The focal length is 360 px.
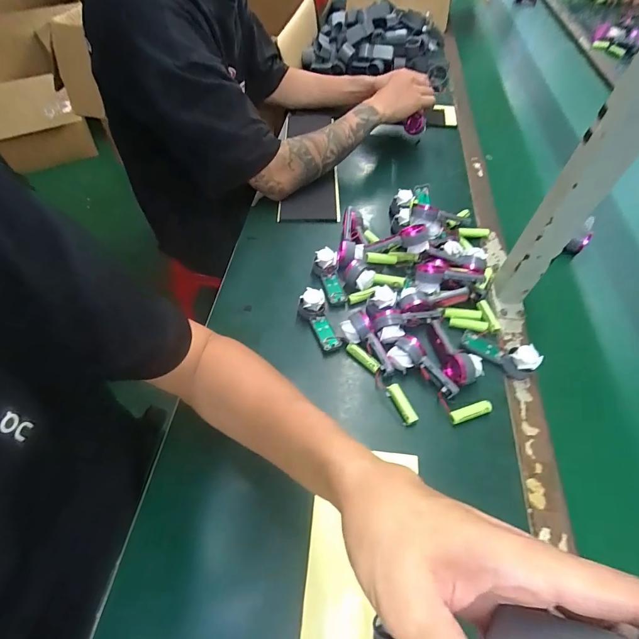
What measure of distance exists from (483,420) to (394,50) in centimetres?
97.8

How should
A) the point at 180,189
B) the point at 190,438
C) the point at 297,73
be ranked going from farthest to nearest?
the point at 297,73
the point at 180,189
the point at 190,438

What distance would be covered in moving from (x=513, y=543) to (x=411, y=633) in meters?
0.059

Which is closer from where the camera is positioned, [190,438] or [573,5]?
[190,438]

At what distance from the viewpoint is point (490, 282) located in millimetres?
557

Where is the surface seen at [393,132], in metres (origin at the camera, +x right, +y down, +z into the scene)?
(0.169, -0.429, 0.831)

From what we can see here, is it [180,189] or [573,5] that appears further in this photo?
[573,5]

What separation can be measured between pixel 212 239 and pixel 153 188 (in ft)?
0.539

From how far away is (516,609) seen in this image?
17.4cm

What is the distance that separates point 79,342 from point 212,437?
18.4cm

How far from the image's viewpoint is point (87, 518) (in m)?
0.296

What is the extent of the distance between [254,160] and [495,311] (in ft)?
1.439

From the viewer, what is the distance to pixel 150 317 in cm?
28.4

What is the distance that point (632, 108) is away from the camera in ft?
1.065

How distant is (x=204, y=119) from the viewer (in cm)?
54.6

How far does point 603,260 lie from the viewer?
583mm

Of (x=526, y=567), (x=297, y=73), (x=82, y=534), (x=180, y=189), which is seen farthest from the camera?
(x=297, y=73)

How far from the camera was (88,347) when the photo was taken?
24.7 cm

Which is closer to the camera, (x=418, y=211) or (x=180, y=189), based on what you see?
(x=418, y=211)

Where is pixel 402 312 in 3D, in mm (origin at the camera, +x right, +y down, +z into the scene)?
(109, -9, 480)

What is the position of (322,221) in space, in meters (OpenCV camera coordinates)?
(0.005, -0.171, 0.633)

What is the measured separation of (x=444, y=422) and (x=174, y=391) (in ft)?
1.012

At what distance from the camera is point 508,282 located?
509 mm
